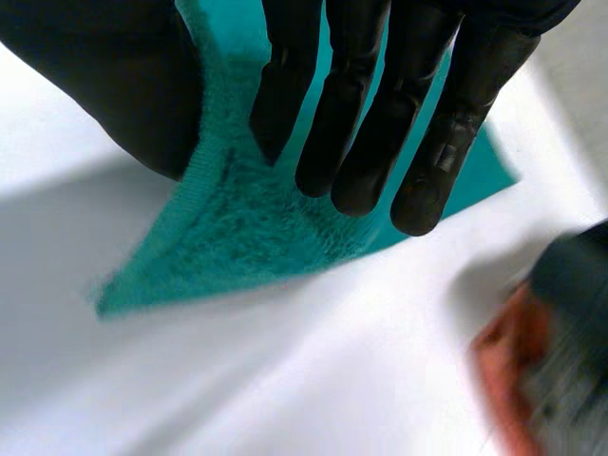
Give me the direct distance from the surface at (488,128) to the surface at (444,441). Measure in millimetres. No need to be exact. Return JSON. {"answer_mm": 316}
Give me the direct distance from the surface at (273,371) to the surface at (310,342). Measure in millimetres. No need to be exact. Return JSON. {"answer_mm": 27}
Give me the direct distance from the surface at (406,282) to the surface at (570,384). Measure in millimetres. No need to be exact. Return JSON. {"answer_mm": 109}
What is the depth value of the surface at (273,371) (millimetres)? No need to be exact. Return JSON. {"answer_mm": 184}
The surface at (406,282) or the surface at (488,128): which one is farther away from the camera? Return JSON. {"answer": "surface at (488,128)"}
